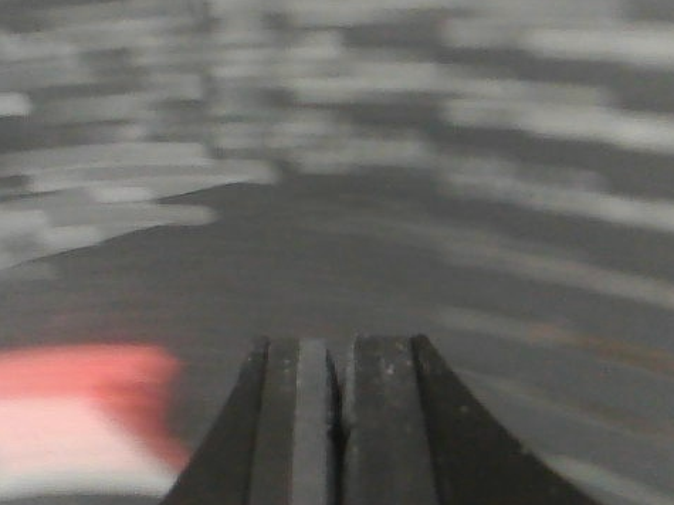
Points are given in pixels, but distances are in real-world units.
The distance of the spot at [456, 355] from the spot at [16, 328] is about 6 in.
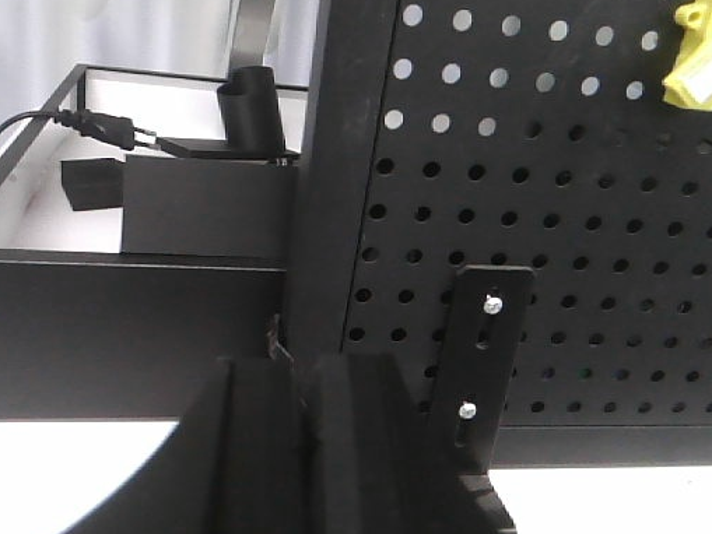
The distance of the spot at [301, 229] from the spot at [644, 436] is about 7 in.
